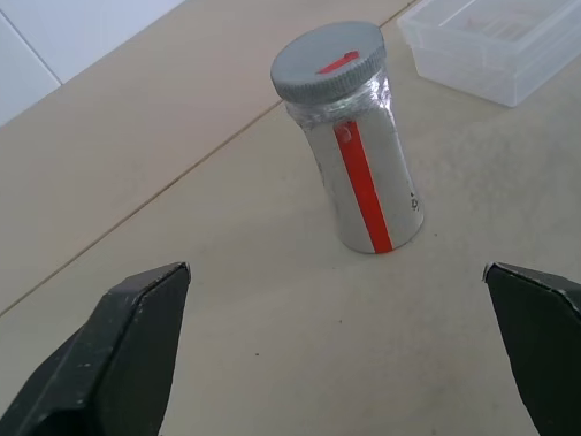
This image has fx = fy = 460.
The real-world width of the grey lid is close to 2 in.
